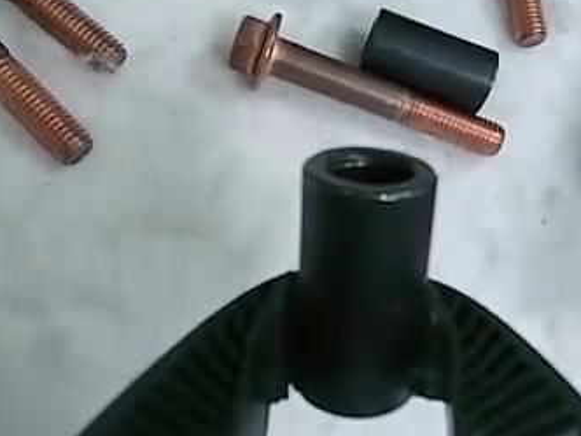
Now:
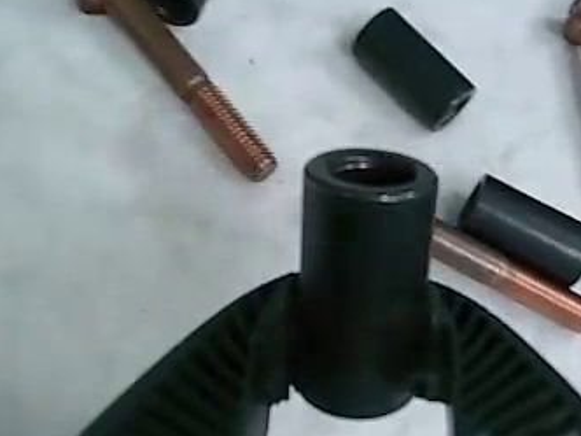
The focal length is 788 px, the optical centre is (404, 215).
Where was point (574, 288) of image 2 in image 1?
[479, 112]
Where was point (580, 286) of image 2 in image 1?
[484, 110]
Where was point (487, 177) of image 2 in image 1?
[383, 12]
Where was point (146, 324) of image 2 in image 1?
[52, 194]
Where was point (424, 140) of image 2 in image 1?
out of view
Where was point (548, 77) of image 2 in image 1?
out of view
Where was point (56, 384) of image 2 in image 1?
out of view
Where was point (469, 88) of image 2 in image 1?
out of view
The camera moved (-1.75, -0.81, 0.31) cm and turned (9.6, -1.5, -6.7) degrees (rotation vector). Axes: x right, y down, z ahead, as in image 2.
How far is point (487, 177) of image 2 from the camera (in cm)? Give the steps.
In image 1: (383, 12)
Lens distortion: small
Without the rotation = (383, 12) rotated by (-9.6, 1.5, 6.7) degrees = (420, 148)
Parallax in x = 420 − 487 = -67 px
Pixels from centre = 420 − 404 = 16 px
Depth = (focal length × move right − pixels from centre × move ahead) / parallax = (788 × (-1.75) − 16 × 0.31) / (-67) = (-1379 − 4.96) / (-67) = -1383.96 / (-67) = 20.7 cm
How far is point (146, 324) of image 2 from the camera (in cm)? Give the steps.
In image 1: (52, 194)
Lens distortion: small
Without the rotation = (52, 194) rotated by (-9.6, 1.5, 6.7) degrees = (72, 286)
Parallax in x = 72 − 146 = -74 px
Pixels from centre = 72 − 404 = -332 px
Depth = (focal length × move right − pixels from centre × move ahead) / parallax = (788 × (-1.75) − (-332) × 0.31) / (-74) = (-1379 − (-102.92)) / (-74) = -1276.08 / (-74) = 17.2 cm
